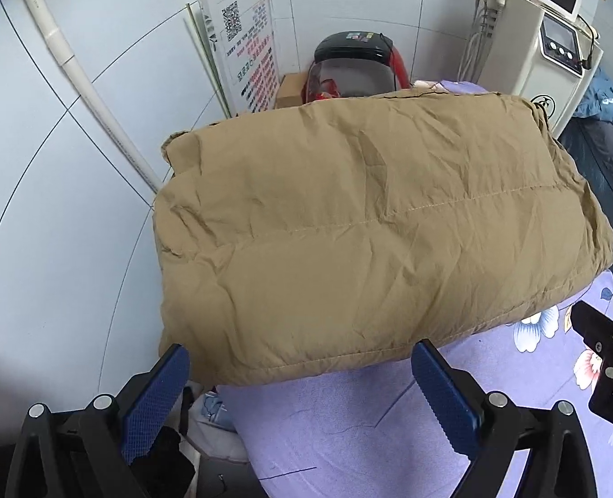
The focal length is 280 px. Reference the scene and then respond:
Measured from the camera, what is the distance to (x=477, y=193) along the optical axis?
21.9 centimetres

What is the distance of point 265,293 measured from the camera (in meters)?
0.21

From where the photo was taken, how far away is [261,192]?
0.770 feet

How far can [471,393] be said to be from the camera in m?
0.07

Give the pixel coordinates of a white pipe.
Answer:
(90, 91)

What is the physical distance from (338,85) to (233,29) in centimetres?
75.6

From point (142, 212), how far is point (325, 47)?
3.137 ft

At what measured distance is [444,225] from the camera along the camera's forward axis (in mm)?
212

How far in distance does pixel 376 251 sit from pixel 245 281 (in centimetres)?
10.7

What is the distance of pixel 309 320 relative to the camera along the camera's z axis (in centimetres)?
20.7

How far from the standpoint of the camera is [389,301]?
204mm

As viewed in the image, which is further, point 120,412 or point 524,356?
point 524,356

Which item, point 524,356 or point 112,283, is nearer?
point 524,356

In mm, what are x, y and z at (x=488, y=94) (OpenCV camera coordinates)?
(227, -196, 252)

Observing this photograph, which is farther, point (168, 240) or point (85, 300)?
point (85, 300)

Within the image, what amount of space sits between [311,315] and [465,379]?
14.2cm

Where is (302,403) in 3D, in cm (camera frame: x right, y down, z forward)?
(-0.4, 17.1, 27.5)

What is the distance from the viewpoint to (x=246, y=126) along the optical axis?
0.24 meters
